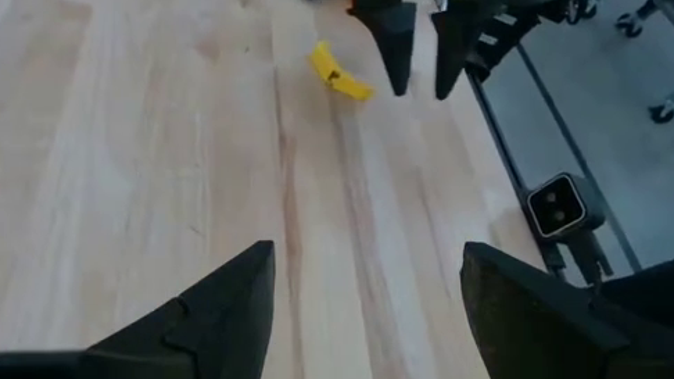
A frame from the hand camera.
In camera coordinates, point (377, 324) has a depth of 28.1 cm.
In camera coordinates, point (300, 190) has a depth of 31.2 cm.
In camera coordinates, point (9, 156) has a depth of 23.6 cm.
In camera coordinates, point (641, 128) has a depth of 289.7 cm.
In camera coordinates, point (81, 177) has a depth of 24.7 cm.
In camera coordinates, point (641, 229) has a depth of 219.7 cm.
